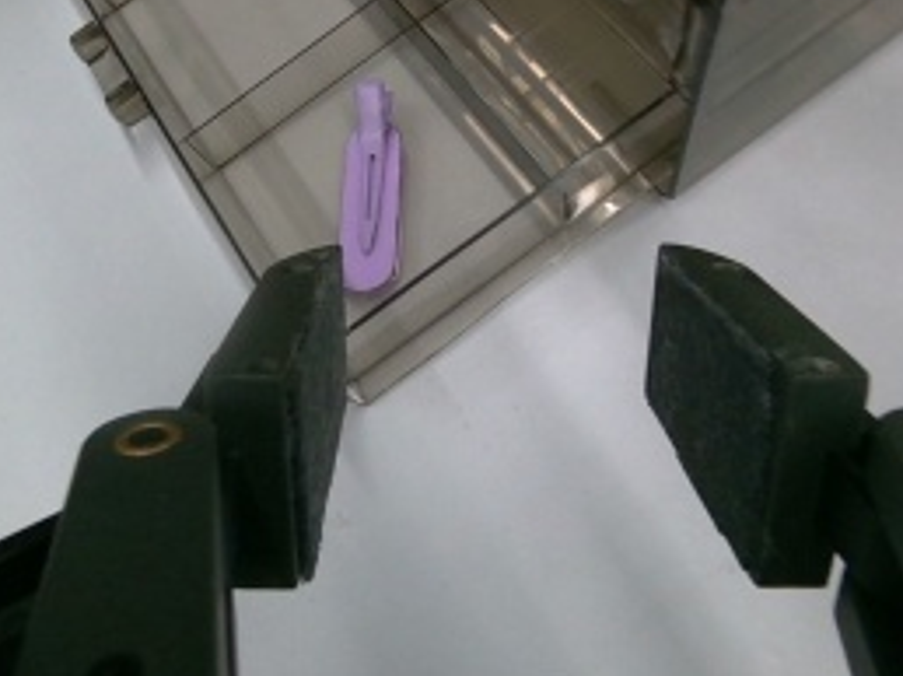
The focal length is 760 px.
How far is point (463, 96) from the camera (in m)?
0.199
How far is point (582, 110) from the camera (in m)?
0.192
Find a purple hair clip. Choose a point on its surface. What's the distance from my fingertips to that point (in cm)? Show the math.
Where the fingertips would meet: pixel (499, 310), depth ≈ 11.2 cm
Purple hair clip: pixel (372, 190), depth ≈ 19.0 cm
Ahead = object depth - fingertip depth = 19.0 - 11.2 = 7.8 cm
Right of the fingertips ≈ -2.5 cm
Down from the fingertips ≈ -2.5 cm
Distance = √(ahead² + right² + down²) = √(7.8² + (-2.5)² + (-2.5)²) = 8.6 cm
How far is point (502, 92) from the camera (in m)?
0.198
